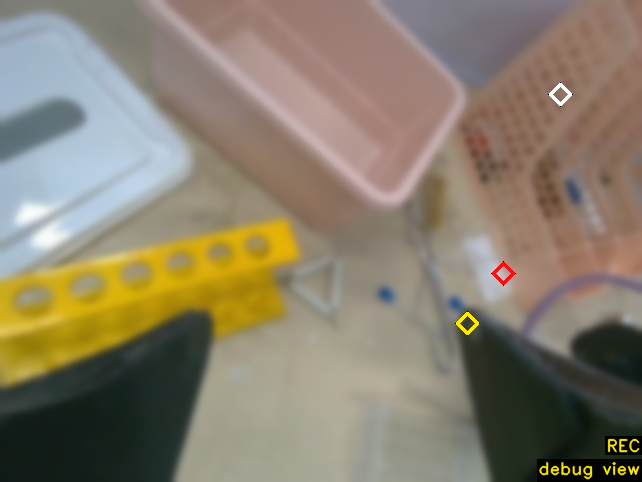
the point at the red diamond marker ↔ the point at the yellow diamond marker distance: 0.519 m
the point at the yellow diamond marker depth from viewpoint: 0.134 m
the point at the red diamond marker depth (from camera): 0.604 m
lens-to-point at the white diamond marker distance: 0.501 m
